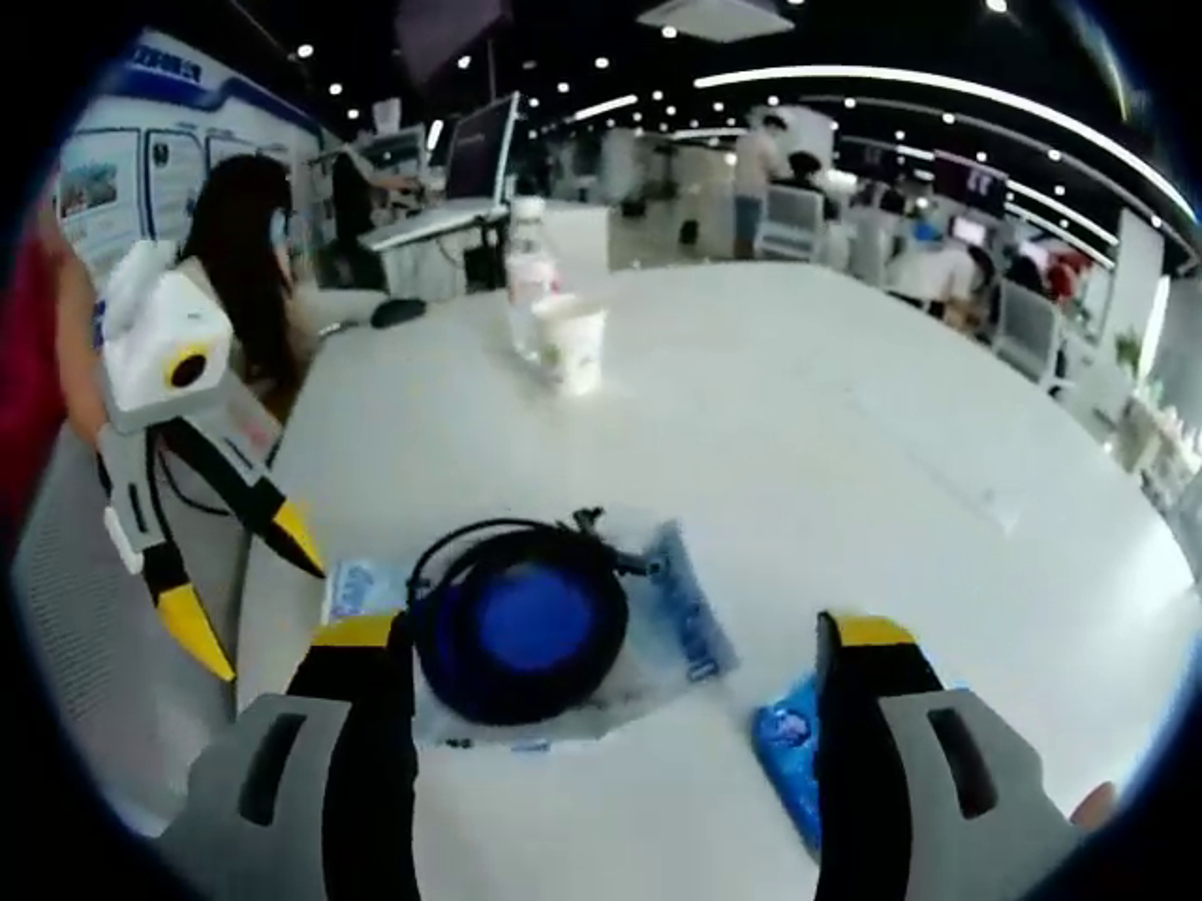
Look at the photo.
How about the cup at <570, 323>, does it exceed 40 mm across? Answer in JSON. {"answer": true}
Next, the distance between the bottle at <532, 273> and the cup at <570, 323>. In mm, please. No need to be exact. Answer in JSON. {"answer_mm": 95}
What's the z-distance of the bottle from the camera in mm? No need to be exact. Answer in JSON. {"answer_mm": 373}
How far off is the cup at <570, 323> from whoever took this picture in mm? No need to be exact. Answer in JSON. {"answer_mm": 327}
